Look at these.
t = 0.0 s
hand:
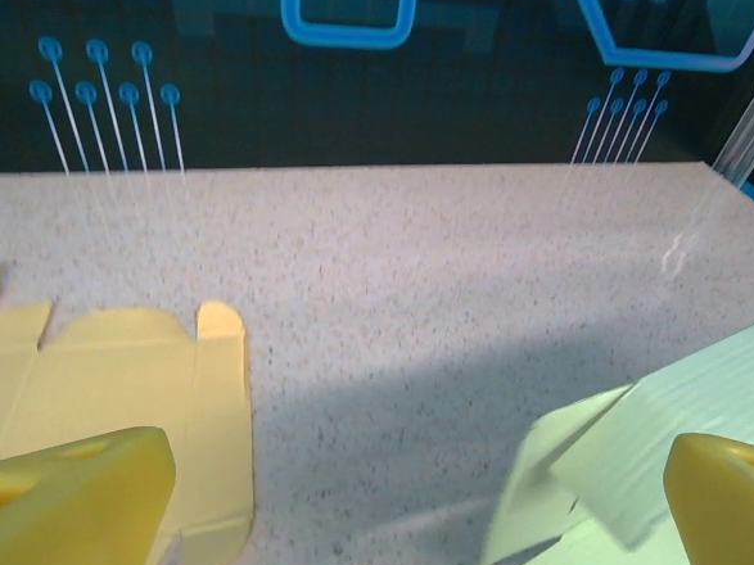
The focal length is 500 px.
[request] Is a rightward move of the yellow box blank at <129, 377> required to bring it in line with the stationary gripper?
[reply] yes
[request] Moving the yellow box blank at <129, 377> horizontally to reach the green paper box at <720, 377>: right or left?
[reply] right
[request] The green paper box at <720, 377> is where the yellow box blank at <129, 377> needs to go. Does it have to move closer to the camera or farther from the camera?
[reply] closer
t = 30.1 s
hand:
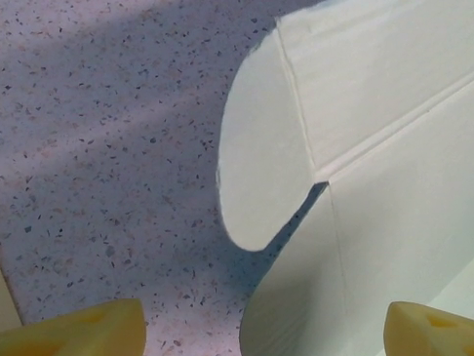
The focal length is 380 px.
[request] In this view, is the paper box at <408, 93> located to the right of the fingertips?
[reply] yes
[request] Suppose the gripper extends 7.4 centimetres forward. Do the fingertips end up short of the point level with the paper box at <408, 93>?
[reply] no
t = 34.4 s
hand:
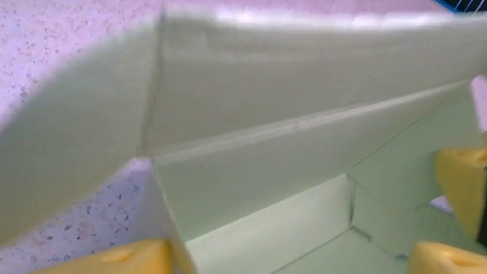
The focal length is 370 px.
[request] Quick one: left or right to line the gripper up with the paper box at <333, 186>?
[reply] right
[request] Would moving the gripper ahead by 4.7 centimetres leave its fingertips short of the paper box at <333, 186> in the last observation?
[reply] yes
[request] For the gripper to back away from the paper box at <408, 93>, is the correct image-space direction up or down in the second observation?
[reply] down
